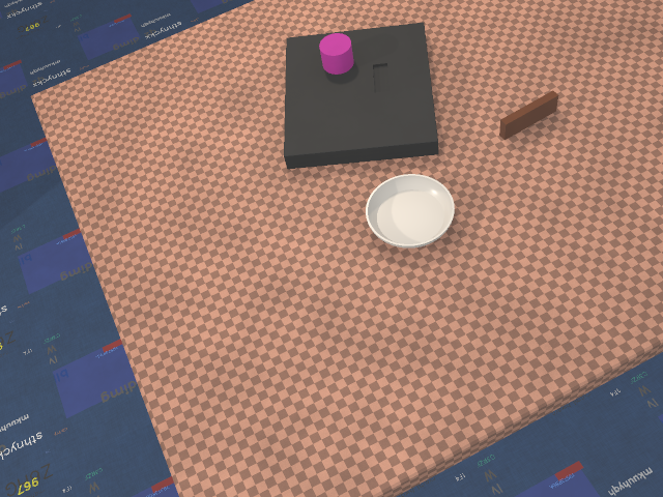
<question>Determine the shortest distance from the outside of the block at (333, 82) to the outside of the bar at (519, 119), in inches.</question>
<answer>2.5</answer>
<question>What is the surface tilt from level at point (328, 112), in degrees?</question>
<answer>0</answer>
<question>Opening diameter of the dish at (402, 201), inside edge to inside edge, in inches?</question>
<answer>3.2</answer>
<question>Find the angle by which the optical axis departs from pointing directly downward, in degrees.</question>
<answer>34</answer>
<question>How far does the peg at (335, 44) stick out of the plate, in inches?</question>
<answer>1.1</answer>
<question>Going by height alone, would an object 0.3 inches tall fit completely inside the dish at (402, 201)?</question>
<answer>yep</answer>
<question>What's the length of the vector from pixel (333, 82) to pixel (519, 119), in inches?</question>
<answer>8.0</answer>
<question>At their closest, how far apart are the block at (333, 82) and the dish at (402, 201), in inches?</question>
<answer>1.3</answer>
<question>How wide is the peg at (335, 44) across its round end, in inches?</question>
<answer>1.4</answer>
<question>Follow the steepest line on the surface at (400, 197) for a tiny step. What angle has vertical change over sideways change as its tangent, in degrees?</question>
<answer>1</answer>
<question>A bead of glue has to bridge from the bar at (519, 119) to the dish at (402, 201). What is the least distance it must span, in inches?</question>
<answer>3.6</answer>
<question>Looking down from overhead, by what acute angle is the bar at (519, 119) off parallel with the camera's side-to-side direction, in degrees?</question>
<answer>30</answer>
